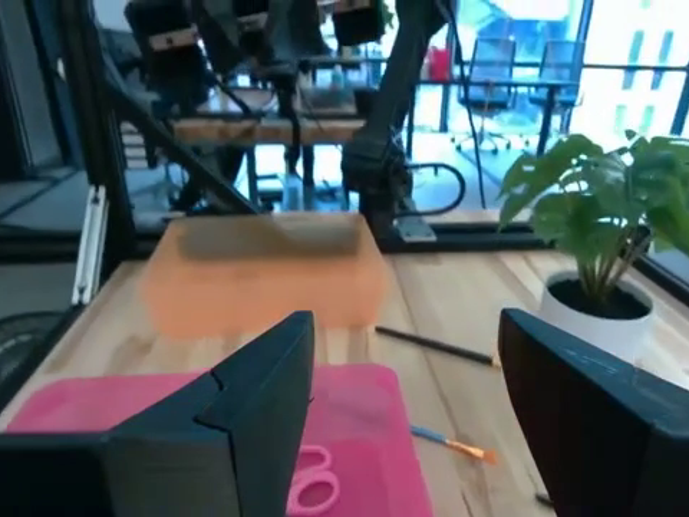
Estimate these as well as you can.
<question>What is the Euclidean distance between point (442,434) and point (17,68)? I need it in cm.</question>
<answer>404.6</answer>
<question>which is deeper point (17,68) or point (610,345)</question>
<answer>point (17,68)</answer>
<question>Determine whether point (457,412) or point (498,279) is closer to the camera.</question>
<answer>point (457,412)</answer>
